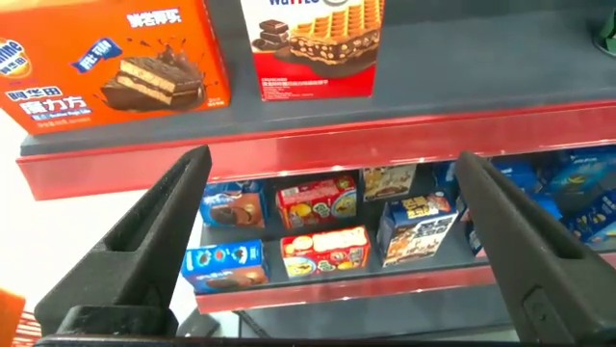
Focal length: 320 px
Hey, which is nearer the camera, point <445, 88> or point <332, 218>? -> point <445, 88>
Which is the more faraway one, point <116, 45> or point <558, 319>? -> point <116, 45>
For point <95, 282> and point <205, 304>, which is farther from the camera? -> point <205, 304>
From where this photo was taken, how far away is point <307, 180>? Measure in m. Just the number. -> 0.617
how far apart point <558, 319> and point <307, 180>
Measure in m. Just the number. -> 0.548
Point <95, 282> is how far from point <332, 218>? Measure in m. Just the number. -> 0.584
